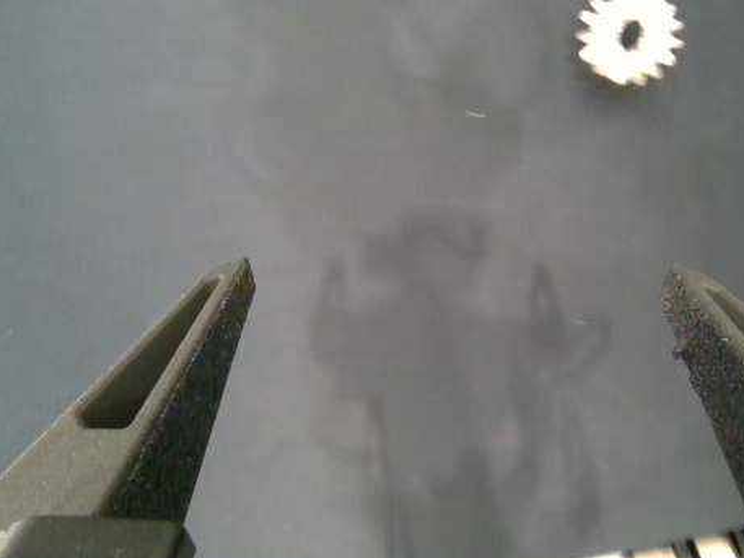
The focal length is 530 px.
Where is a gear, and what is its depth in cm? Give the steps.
Location: (629, 39)
Endpoints: (583, 43), (682, 43)
Apparent size = 682 - 583 = 99 px
Actual size ~ 4.5 cm
Depth = focal length * actual size / apparent size = 530 * 4.5 / 99 = 24.1 cm
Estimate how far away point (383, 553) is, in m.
0.31
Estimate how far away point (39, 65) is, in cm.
26.7
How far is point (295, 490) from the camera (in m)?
0.30
